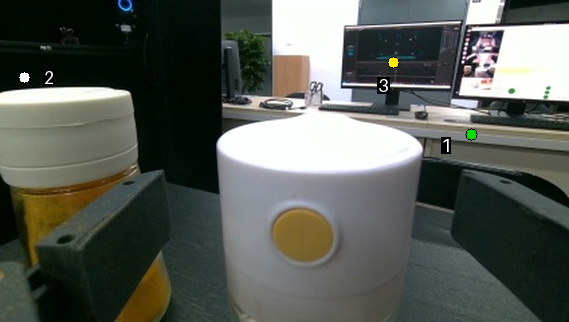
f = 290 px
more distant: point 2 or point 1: point 1
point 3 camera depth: 161.4 centimetres
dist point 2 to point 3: 167.8 centimetres
